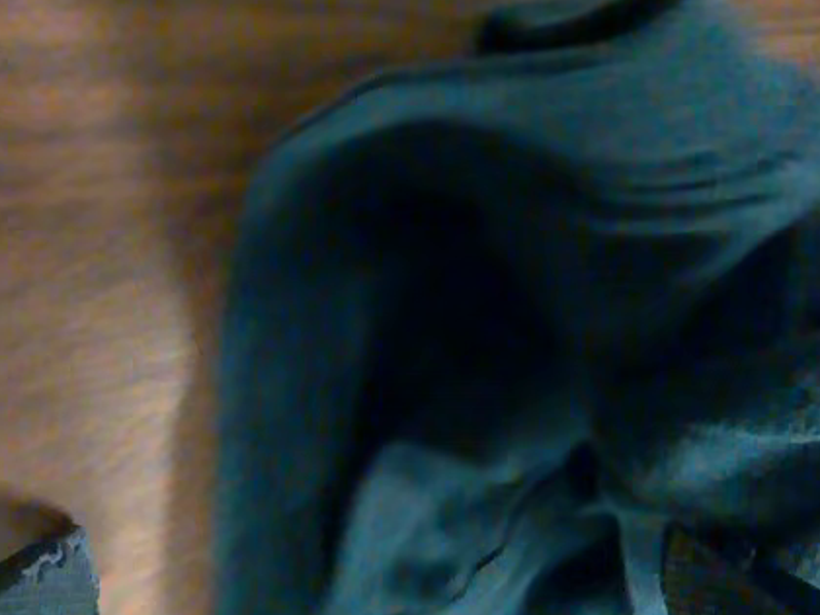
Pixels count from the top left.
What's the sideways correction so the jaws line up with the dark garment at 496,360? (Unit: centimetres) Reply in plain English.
The left/right gap between the gripper fingers and the dark garment at 496,360 measures 2.1 centimetres to the right.

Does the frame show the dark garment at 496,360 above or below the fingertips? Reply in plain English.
In the frame, the dark garment at 496,360 is above the fingertips.

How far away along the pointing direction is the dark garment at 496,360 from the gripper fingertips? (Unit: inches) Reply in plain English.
The axial distance from the jaws to the dark garment at 496,360 is 1.3 inches.

